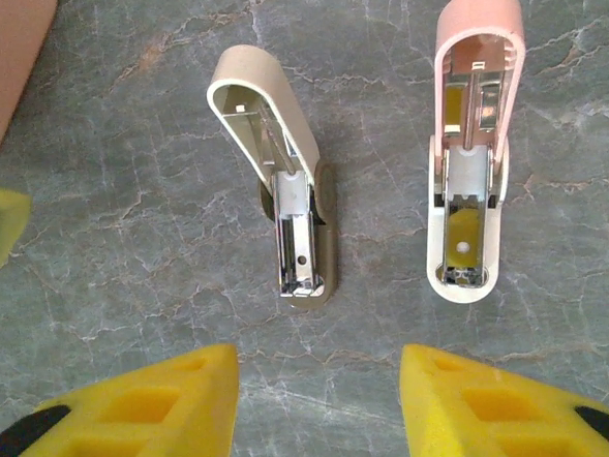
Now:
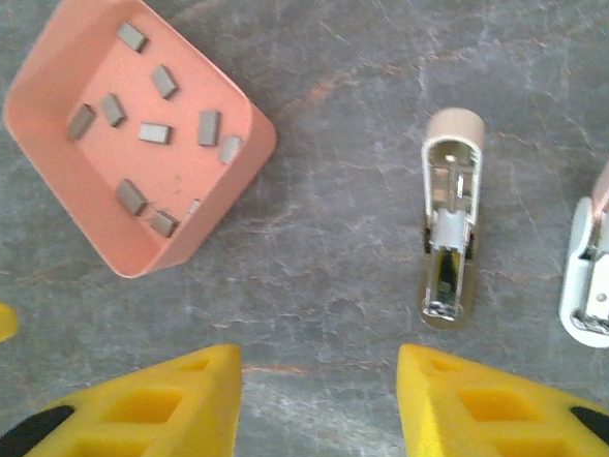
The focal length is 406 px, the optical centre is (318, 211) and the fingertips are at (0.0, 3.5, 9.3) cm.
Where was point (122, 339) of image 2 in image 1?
out of view
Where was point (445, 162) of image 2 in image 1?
[244, 115]
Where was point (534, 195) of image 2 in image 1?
[387, 142]
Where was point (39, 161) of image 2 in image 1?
out of view
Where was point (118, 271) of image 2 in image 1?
out of view
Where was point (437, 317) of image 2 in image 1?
[300, 295]
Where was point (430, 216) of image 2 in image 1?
[267, 182]
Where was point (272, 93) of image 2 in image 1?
[102, 65]
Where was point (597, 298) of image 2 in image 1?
[458, 247]
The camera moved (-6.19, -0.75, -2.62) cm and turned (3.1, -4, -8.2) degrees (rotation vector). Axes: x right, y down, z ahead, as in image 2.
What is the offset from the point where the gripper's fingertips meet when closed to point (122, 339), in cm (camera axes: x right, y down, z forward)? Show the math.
Same point in image 1: out of view, so can't triangulate
Depth ≈ 28.9 cm
Right of the camera ≈ -14.1 cm
Down from the camera ≈ 9.2 cm
From the fingertips = (right, down, depth) - fingertips = (-14.1, 9.2, 28.9) - (0.0, 3.5, 9.3) = (-14.1, 5.7, 19.6) cm
Between the fingers? no
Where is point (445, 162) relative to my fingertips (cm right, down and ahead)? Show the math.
Same point in image 1: (244, 115)
Lens distortion: small
With the camera's turn undone = (244, 115) rotated by (-3.1, 4, 8.2) degrees = (286, 131)
Parallax in x = 286 - 445 = -159 px
Pixels from centre = 286 - 318 = -32 px
Depth = (focal length × move right - pixels from centre × move ahead) / parallax = (406 × (-6.19) - (-32) × (-2.62)) / (-159) = (-2513.14 - 83.84) / (-159) = -2596.98 / (-159) = 16.3 cm
Right of the camera = (x - centre x) × depth / focal length = (445 - 318) × 16.3 / 406 = 5.1 cm
Down from the camera = (y - centre y) × depth / focal length = (162 - 211) × 16.3 / 406 = -2.0 cm
From the fingertips = (right, down, depth) - fingertips = (5.1, -2.0, 16.3) - (0.0, 3.5, 9.3) = (5.1, -5.5, 7.0) cm
Between the fingers? no
